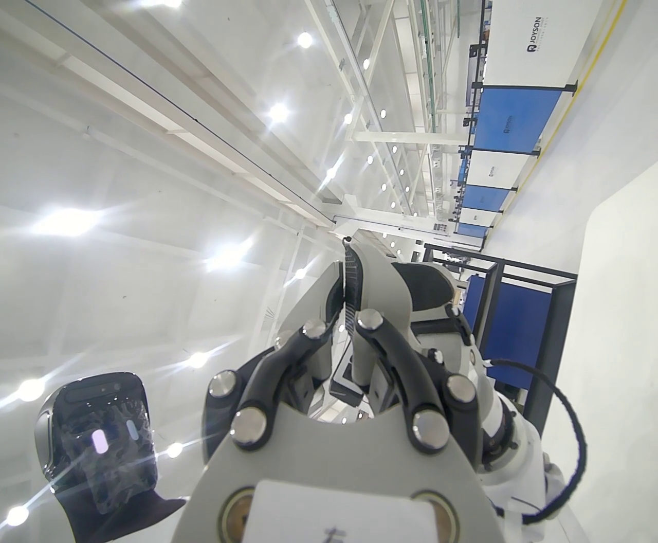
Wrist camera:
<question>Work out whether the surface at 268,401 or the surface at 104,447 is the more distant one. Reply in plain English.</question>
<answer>As for the surface at 268,401 and the surface at 104,447, the farther away is the surface at 104,447.</answer>
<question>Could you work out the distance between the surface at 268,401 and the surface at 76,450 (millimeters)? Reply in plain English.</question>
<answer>A string stretched from the surface at 268,401 to the surface at 76,450 would measure 494 mm.</answer>
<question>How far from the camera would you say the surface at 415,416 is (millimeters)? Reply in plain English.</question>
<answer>The estimated depth of the surface at 415,416 from the camera is 62 mm.</answer>
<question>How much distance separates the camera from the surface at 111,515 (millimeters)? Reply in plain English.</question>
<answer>From where the picture was taken, the surface at 111,515 is about 309 mm away.</answer>
